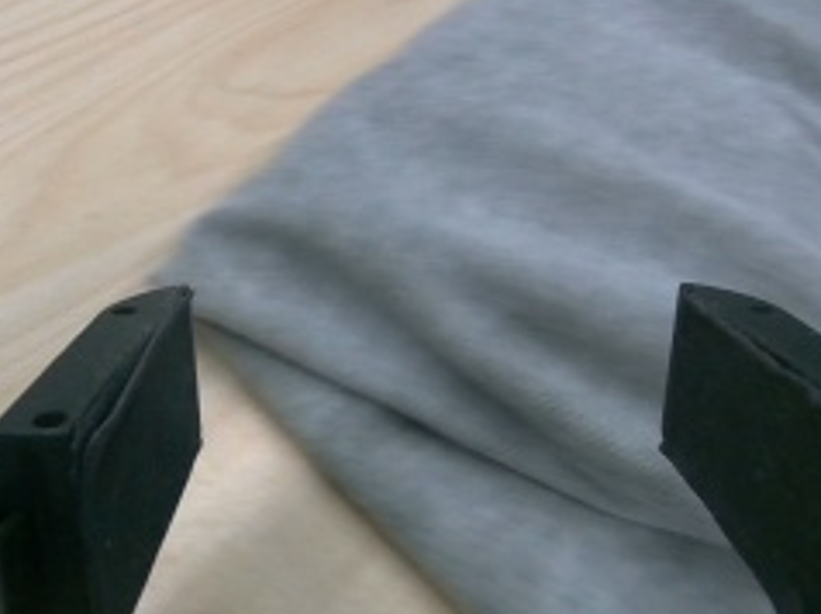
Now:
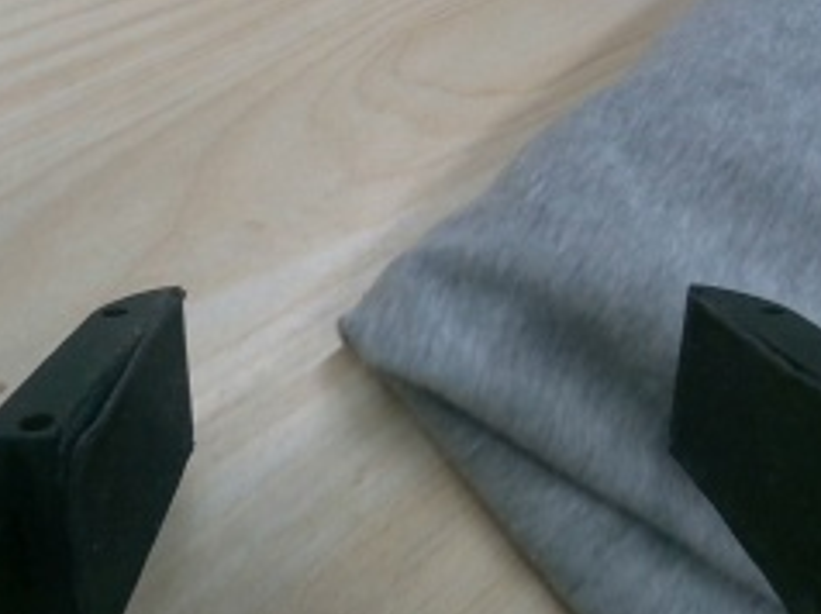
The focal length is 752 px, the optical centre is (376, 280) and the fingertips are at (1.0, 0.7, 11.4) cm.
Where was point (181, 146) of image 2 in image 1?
[33, 159]
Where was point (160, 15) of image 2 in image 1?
[21, 57]
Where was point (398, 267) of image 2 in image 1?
[188, 228]
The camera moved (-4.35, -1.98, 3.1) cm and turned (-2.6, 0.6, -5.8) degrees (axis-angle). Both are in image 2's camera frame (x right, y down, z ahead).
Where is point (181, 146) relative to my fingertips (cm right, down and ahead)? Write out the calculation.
Match in image 1: (33, 159)
Lens distortion: small
Corrected for the turn = (33, 159) rotated by (2.6, -0.6, 5.8) degrees = (36, 88)
Disparity in x = 36 - 181 = -145 px
Pixels from centre = 36 - 376 = -340 px
Depth = (focal length * move right - pixels from centre * move ahead) / disparity = (752 * (-4.35) - (-340) * 3.1) / (-145) = (-3271.2 - (-1054)) / (-145) = -2217.2 / (-145) = 15.3 cm
Right of the camera = (x - centre x) * depth / focal length = (181 - 376) * 15.3 / 752 = -4.0 cm
Down from the camera = (y - centre y) * depth / focal length = (146 - 280) * 15.3 / 752 = -2.7 cm
Offset = (right, down, depth) - fingertips = (-4.0, -2.7, 15.3) - (1.0, 0.7, 11.4) = (-5.0, -3.4, 3.9) cm
Would the fingertips close on that exact spot? no
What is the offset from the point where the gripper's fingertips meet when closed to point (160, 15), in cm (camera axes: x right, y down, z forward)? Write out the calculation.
Match in image 1: (21, 57)
Lens distortion: small
Corrected for the turn = (21, 57) rotated by (2.6, -0.6, 5.8) degrees = (32, -18)
Disparity in x = 32 - 160 = -128 px
Pixels from centre = 32 - 376 = -344 px
Depth = (focal length * move right - pixels from centre * move ahead) / disparity = (752 * (-4.35) - (-344) * 3.1) / (-128) = (-3271.2 - (-1066.4)) / (-128) = -2204.8 / (-128) = 17.2 cm
Right of the camera = (x - centre x) * depth / focal length = (160 - 376) * 17.2 / 752 = -4.9 cm
Down from the camera = (y - centre y) * depth / focal length = (15 - 280) * 17.2 / 752 = -6.1 cm
Offset = (right, down, depth) - fingertips = (-4.9, -6.1, 17.2) - (1.0, 0.7, 11.4) = (-5.9, -6.8, 5.8) cm
Would the fingertips close on that exact spot? no
